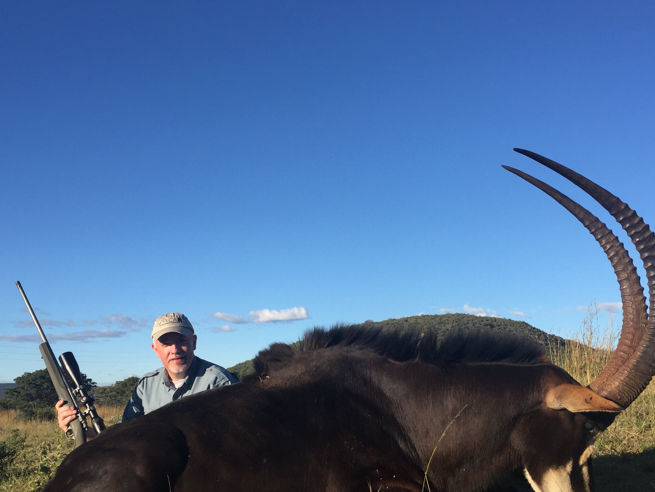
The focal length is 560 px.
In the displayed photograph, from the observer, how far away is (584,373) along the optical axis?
32.3 ft

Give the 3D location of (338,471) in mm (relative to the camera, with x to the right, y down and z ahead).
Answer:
(78, 1656, 4030)

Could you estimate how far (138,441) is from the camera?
3.94 metres

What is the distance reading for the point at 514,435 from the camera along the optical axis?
408 cm

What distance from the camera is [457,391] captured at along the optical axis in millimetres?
4336

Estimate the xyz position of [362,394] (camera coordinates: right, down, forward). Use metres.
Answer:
(0.28, 1.19, 4.39)

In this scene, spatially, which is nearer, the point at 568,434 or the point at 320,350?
the point at 568,434

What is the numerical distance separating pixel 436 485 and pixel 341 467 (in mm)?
754

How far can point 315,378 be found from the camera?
14.6 feet

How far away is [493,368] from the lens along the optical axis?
14.6ft

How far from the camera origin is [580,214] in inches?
163

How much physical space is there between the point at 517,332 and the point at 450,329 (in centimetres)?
76

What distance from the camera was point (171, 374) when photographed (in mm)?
6001

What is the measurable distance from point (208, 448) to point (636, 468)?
177 inches

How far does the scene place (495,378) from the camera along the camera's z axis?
4341mm

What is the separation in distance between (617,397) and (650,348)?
16.3 inches

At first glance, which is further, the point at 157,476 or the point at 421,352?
the point at 421,352

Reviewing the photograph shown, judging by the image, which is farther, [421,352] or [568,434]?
[421,352]

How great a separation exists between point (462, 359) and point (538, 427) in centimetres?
84

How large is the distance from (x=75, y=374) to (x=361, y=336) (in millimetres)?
3164

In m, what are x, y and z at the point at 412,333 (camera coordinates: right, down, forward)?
(0.73, 0.75, 4.75)
